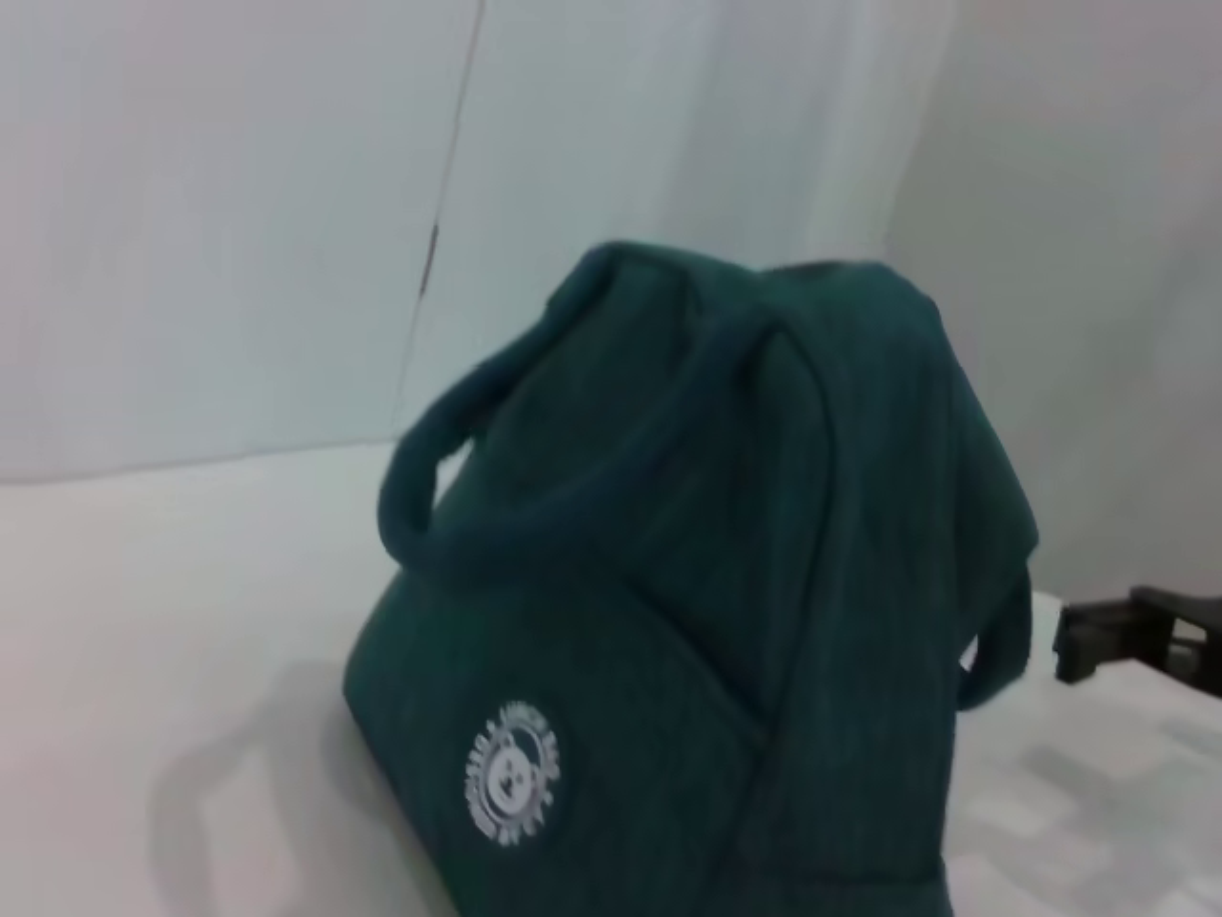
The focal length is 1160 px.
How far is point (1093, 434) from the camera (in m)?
1.446
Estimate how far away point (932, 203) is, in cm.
146.5
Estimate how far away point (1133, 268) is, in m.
1.404
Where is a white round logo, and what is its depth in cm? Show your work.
Location: (512, 780)
Edges: (494, 840), (530, 706)
Span in pixels = √((530 − 494)² + (840 − 706)²) = 139 px
Real span ≈ 3.8 cm
Distance = focal length × real span ÷ span in pixels = 1160 × 3.8 ÷ 139 = 31.7 cm
